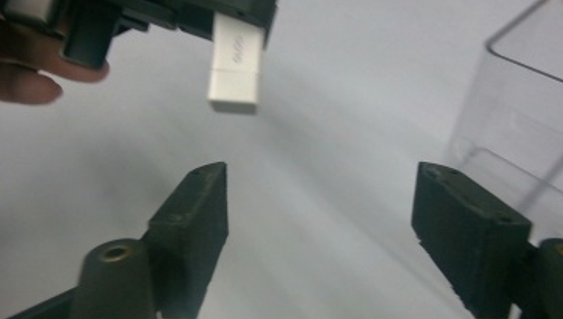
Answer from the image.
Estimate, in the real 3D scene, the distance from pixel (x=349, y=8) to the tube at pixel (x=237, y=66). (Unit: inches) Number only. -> 10.6
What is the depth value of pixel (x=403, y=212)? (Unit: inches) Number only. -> 7.6
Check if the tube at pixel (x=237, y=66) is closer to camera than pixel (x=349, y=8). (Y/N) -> Y
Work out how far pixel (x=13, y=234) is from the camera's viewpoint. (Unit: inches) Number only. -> 8.7
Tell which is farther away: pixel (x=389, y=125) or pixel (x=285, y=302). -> pixel (x=389, y=125)
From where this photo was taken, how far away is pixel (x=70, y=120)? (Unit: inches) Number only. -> 11.3
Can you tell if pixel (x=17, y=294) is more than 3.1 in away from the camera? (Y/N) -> Y
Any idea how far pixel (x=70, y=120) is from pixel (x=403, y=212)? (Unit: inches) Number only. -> 10.7
